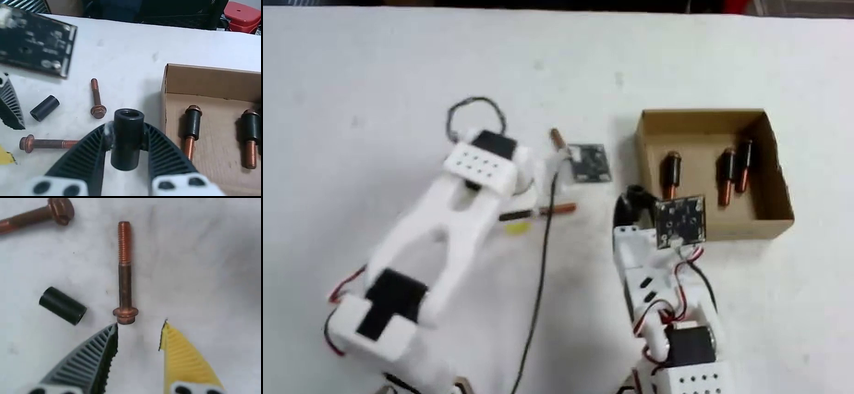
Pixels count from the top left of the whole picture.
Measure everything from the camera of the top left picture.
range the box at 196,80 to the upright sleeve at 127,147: 16cm.
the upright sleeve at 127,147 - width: 2cm.
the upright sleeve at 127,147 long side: 4cm.
